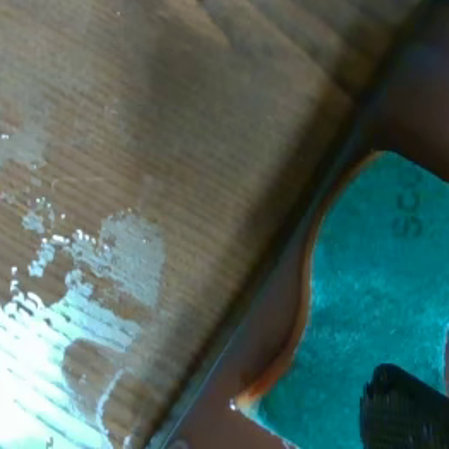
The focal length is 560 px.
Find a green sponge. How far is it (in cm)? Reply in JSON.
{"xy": [412, 245], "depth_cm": 20.6}
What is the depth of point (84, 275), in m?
0.238
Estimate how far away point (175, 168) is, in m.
0.237
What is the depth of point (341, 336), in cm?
21.0
